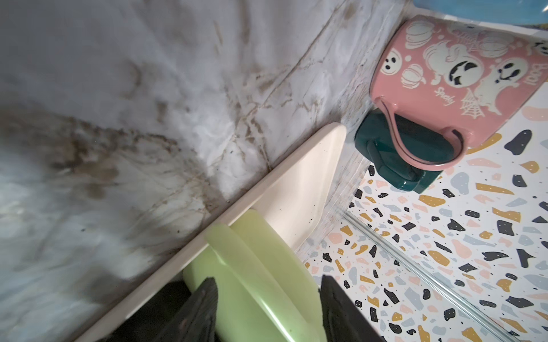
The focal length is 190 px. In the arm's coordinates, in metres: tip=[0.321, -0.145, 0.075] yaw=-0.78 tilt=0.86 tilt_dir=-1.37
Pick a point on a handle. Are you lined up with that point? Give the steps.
Handle: at (231, 250)
Spot straight below the gripper: (249, 266)
Offset right in the picture: about -0.002 m
Offset up in the picture: about 0.002 m
Picture right, in the arm's axes = (cos(yaw), sin(yaw)) = (cos(-0.78), sin(-0.78)) = (0.711, -0.703)
Picture up, in the arm's axes = (-sin(yaw), cos(yaw)) = (0.703, 0.711)
Move = offset right * picture right + offset up * picture up = -0.002 * (0.711, -0.703) + 0.002 * (0.703, 0.711) = (0.000, 0.003) m
Goal = tip + move = (0.321, -0.145) + (0.000, 0.003) = (0.321, -0.142) m
Distance to move = sqrt(0.000^2 + 0.003^2) = 0.003 m
Lined up (within 0.02 m)? 0.003 < 0.02, so yes
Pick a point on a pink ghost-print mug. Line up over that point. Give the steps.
Pink ghost-print mug: at (459, 74)
Spot straight below the gripper: (249, 266)
Offset right in the picture: about 0.223 m
Offset up in the picture: about 0.031 m
Picture right, in the arm's axes = (cos(yaw), sin(yaw)) = (cos(-0.78), sin(-0.78)) = (0.711, -0.703)
Picture up, in the arm's axes = (-sin(yaw), cos(yaw)) = (0.703, 0.711)
Move = offset right * picture right + offset up * picture up = 0.223 * (0.711, -0.703) + 0.031 * (0.703, 0.711) = (0.180, -0.135) m
Goal = tip + move = (0.321, -0.145) + (0.180, -0.135) = (0.501, -0.280) m
Distance to move = sqrt(0.180^2 + (-0.135)^2) = 0.225 m
Already lined up (within 0.02 m)? 0.225 >= 0.02, so no
